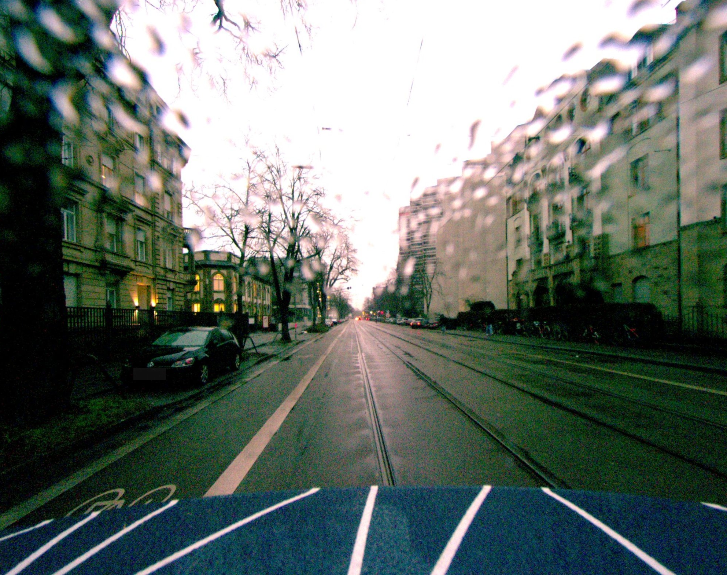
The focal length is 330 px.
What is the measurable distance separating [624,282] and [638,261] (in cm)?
160

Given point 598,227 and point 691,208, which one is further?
point 598,227

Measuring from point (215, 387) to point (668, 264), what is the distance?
75.7 ft

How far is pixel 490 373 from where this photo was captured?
913cm

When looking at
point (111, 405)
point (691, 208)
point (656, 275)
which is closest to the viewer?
point (111, 405)

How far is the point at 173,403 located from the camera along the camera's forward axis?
7100mm

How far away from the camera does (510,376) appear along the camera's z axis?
343 inches

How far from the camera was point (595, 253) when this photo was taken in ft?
76.0

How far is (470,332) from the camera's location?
2956cm

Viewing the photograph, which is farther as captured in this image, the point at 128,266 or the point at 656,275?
the point at 128,266

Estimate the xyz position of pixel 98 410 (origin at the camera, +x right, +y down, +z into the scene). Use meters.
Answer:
(-4.60, 2.15, 5.79)

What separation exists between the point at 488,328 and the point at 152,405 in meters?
22.8

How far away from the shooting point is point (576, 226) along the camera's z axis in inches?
950

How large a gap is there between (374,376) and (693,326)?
17827 mm

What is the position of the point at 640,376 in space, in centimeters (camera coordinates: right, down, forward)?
(734, 235, 839)

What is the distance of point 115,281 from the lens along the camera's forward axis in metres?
21.4

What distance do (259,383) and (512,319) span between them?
21651 millimetres

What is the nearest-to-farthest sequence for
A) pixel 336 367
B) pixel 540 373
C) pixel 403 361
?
1. pixel 540 373
2. pixel 336 367
3. pixel 403 361

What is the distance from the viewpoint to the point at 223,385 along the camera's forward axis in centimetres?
903

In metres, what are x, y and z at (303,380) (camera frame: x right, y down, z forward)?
(-1.64, 2.59, 9.07)

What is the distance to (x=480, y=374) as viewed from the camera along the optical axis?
29.4 ft

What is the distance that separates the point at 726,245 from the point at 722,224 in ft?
3.40

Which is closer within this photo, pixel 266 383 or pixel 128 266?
pixel 266 383
